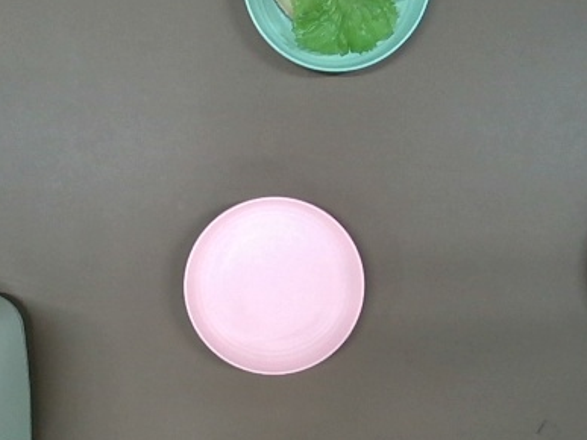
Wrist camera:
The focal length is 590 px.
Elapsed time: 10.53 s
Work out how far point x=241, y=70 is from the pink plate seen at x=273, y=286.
My estimate is 24.1 cm.
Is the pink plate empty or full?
Empty.
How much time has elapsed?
10.53 seconds have elapsed.
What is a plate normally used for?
It is normally used for holding or serving food.
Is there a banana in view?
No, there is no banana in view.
